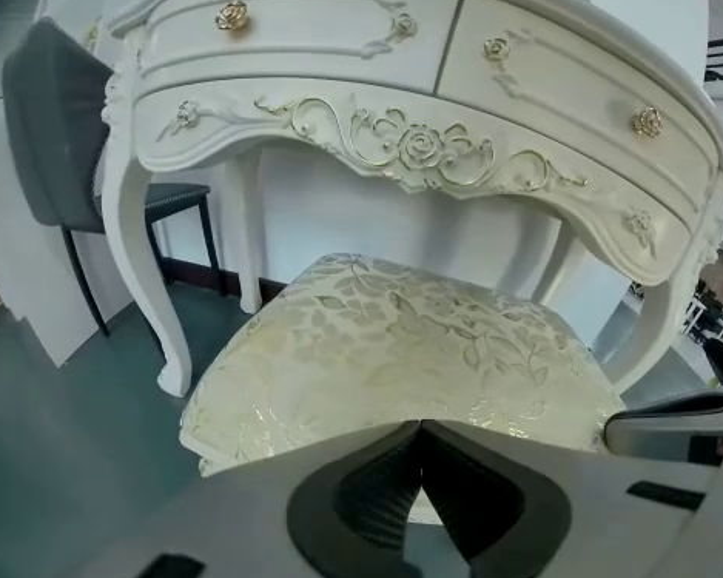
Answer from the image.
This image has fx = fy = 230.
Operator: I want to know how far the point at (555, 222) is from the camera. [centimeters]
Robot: I'd estimate 52.8 cm.
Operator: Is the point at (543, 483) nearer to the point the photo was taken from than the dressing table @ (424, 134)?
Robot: yes
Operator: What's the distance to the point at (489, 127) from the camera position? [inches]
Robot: Around 6.6 in.
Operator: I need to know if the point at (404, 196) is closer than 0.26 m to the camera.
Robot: no
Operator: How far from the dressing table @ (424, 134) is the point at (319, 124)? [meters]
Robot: Just about 0.096 m.
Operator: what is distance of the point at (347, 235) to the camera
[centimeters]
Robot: Estimated at 69.6 cm.
